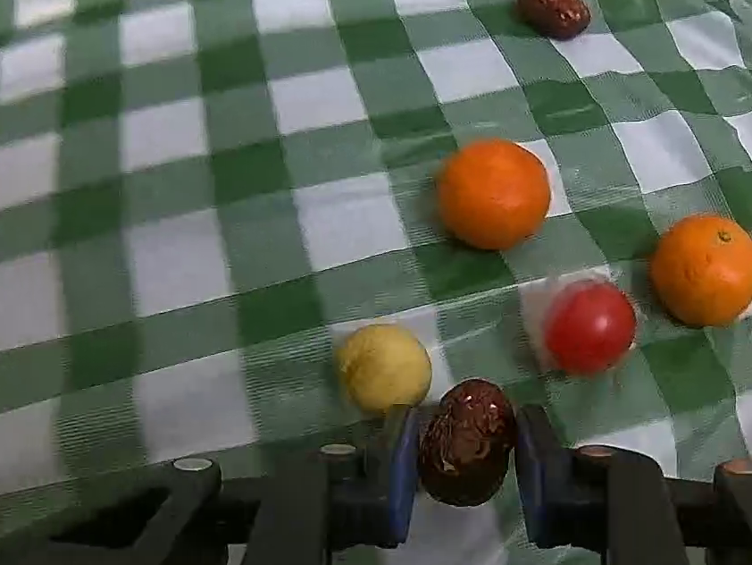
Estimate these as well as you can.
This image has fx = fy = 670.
In a Cartesian frame with y pointing up over the image, would subtracting the y of the tomato at pixel (x=590, y=329) from the y of the date give a negative or positive number? Negative
If the photo were cut vertically halfway between the tomato at pixel (x=590, y=329) and the date, would the date be on the left or right piece? Left
Rejecting the object shown higher in the frame, which of the date or the tomato at pixel (x=590, y=329) would be chosen? The date
